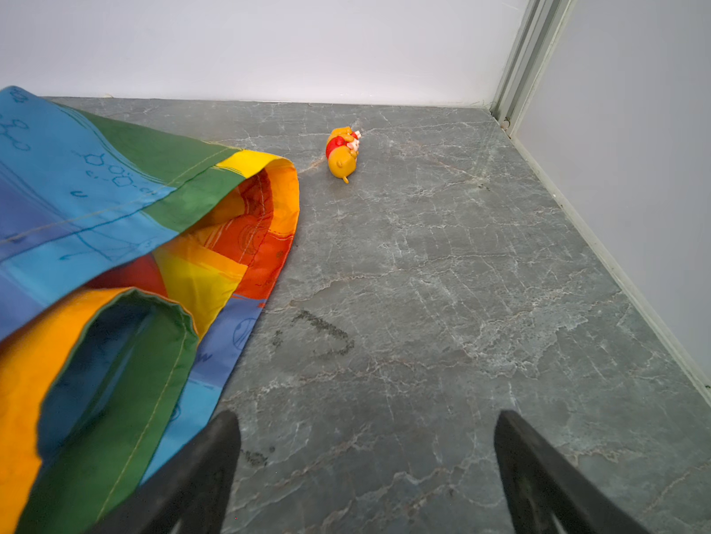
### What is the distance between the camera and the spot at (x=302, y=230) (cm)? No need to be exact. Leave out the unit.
24

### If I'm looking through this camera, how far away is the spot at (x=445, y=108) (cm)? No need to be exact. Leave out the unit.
38

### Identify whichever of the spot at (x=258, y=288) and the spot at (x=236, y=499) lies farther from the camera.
spot at (x=258, y=288)

